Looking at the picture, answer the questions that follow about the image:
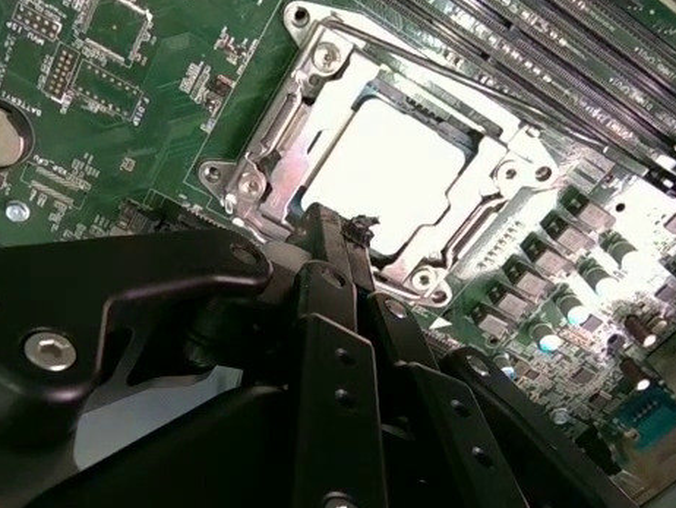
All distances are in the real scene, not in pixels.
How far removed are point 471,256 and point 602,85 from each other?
0.222ft

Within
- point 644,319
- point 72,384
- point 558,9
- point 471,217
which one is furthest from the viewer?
point 644,319

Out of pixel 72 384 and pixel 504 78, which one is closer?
pixel 72 384

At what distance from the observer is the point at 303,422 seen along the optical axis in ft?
0.241

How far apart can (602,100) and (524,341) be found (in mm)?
94

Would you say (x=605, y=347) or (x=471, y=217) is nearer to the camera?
(x=471, y=217)

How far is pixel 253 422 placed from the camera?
0.261 ft

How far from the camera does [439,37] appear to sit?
0.174 metres

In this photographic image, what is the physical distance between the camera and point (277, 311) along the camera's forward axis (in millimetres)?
110

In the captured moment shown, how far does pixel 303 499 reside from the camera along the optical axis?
0.062 m

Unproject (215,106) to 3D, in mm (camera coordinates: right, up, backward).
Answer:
(-38, 46, -180)

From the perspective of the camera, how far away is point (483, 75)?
18.1 cm

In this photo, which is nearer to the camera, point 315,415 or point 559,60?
point 315,415

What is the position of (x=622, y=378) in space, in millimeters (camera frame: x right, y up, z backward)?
(117, -51, -246)

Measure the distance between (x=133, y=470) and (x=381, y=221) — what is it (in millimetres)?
141

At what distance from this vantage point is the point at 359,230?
0.158 m

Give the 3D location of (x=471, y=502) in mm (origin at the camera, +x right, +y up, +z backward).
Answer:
(17, -32, -75)

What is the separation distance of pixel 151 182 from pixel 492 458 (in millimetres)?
145

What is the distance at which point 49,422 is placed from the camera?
2.54 inches

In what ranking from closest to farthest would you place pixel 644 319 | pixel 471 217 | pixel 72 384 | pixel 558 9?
pixel 72 384 → pixel 558 9 → pixel 471 217 → pixel 644 319

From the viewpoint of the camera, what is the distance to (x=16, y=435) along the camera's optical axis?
0.064 m

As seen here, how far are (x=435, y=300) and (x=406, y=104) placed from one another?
0.076 meters
